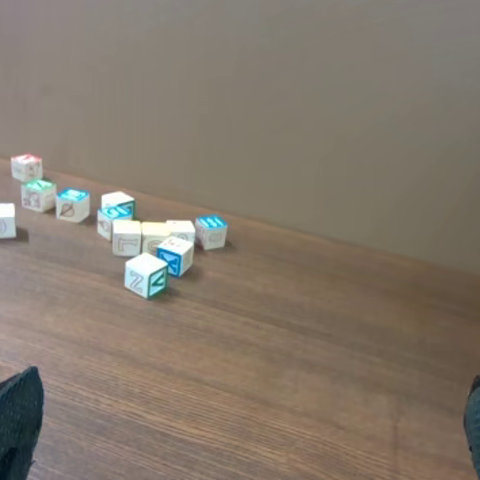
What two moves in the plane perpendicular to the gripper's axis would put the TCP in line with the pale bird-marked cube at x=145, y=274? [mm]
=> 106 mm left / 138 mm down
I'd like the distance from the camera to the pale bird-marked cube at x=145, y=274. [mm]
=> 419 mm
